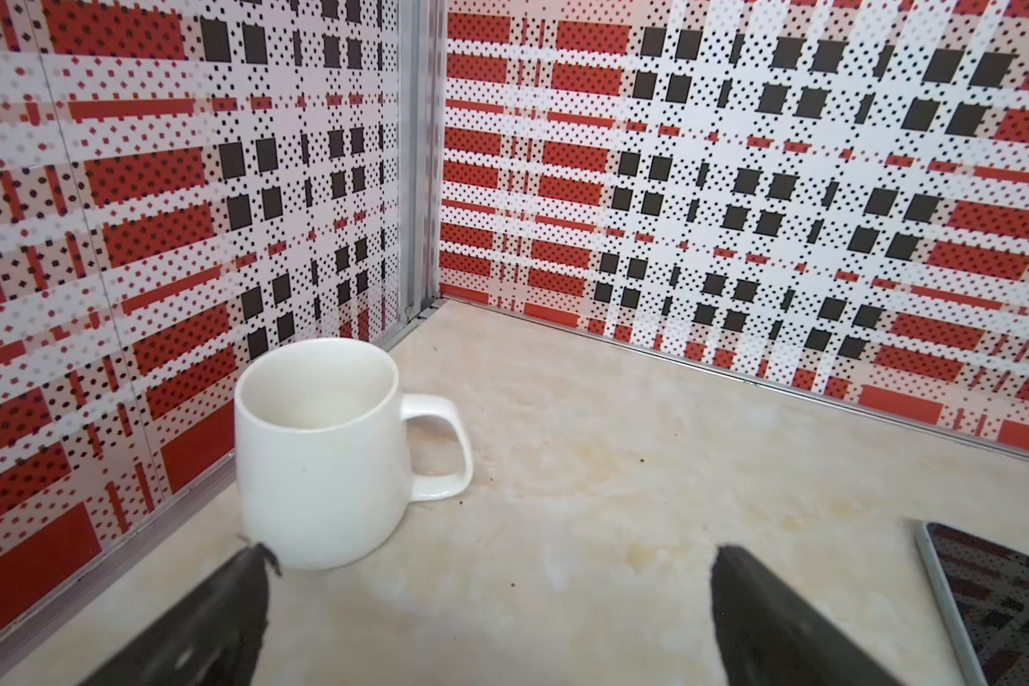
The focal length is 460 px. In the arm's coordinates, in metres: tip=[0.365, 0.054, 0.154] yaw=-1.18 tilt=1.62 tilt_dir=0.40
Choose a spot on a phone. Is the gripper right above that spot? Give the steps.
Phone: pixel (1004, 622)
Where the gripper would land: below the image
Error right in the image ≈ 0.295 m
Error up in the image ≈ 0.098 m
Image right, in the arm's axes = (cos(yaw), sin(yaw)) = (cos(-1.18), sin(-1.18)) = (0.381, -0.925)
Image up, in the arm's axes = (-sin(yaw), cos(yaw)) = (0.925, 0.381)
Move = error right × image right + error up × image up = 0.295 × (0.381, -0.925) + 0.098 × (0.925, 0.381) = (0.203, -0.236) m
Goal = tip + move = (0.365, 0.054) + (0.203, -0.236) = (0.568, -0.182) m
Distance to move = √(0.203² + (-0.236)²) = 0.311 m
Lined up (within 0.02 m)? 0.311 ≥ 0.02, so no
